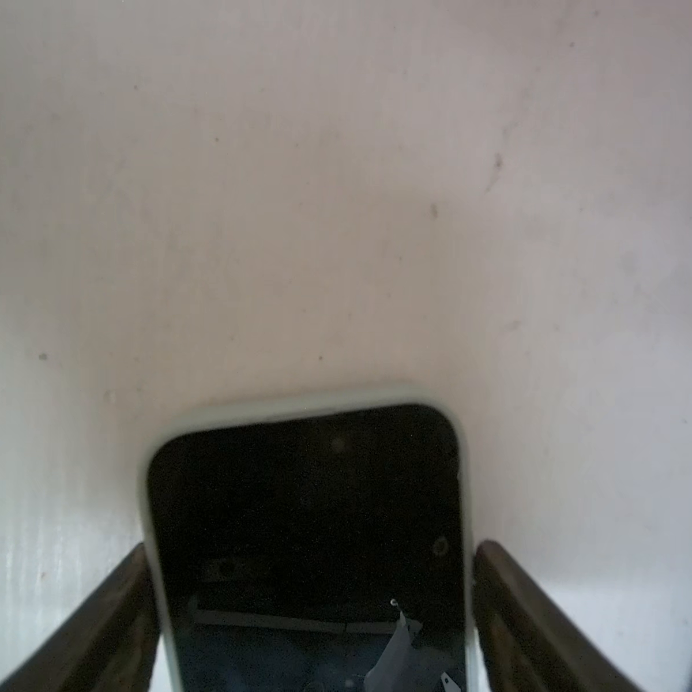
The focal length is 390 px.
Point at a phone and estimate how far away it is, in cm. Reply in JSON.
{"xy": [309, 544], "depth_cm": 8.8}
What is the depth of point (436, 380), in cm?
9.6
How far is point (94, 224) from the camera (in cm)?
8.5
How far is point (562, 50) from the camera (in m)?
0.09
